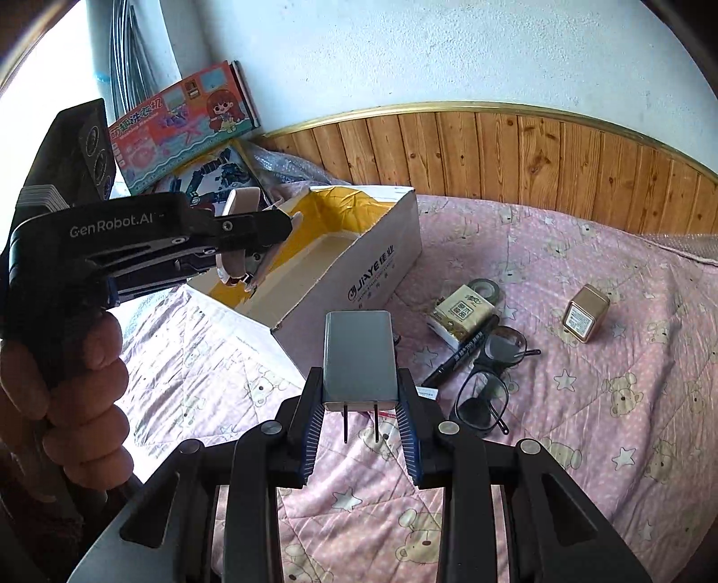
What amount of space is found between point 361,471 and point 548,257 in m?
0.427

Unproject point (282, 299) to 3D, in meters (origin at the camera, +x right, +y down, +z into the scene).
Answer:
(-0.131, -0.008, 0.460)

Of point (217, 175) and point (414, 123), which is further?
point (217, 175)

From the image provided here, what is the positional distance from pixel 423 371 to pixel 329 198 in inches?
14.19

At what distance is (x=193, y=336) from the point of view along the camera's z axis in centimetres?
44.6

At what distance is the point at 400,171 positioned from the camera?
0.639 meters

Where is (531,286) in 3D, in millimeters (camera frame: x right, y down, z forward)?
(252, -26, 348)

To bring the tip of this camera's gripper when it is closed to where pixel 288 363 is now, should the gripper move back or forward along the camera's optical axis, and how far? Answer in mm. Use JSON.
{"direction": "forward", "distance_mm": 140}

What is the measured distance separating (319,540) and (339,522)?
2.8cm

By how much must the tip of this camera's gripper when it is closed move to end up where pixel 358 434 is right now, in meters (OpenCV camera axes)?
(-0.001, 0.099, 0.136)

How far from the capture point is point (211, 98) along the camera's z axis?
60.6cm

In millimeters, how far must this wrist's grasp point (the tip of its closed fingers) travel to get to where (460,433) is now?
63

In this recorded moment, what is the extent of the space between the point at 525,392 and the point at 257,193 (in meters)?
0.305

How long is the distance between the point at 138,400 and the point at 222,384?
0.205m

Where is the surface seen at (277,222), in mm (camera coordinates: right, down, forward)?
(-44, -44, 139)

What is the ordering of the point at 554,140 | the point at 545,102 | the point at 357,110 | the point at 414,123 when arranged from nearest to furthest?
the point at 545,102 < the point at 554,140 < the point at 414,123 < the point at 357,110

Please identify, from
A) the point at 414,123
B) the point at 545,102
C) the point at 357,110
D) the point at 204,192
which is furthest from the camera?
the point at 204,192

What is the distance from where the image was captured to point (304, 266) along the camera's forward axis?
20.24 inches

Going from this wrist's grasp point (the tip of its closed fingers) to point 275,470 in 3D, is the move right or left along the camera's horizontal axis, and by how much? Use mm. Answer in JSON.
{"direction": "left", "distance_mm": 24}

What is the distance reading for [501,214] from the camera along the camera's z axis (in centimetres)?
49.9

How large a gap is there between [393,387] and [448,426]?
0.101 feet

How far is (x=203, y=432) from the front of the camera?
29.8 cm

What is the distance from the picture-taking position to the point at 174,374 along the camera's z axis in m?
0.386

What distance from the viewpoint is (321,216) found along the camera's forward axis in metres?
0.540

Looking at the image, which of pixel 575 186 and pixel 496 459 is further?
pixel 575 186

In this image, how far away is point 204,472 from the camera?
0.061 metres

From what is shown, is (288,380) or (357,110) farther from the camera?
(357,110)
